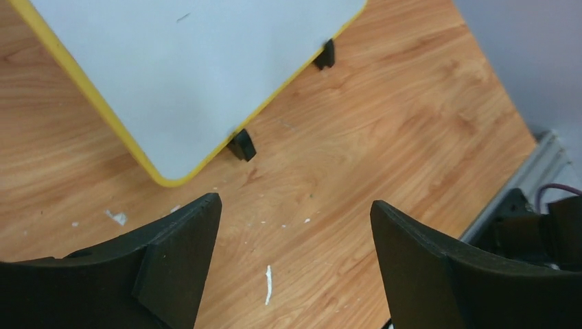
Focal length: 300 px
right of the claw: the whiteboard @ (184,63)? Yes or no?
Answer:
No.
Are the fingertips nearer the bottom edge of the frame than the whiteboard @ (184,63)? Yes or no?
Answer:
Yes.
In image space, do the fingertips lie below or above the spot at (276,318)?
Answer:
Above.
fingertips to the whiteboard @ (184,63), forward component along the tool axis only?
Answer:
0.088 meters.
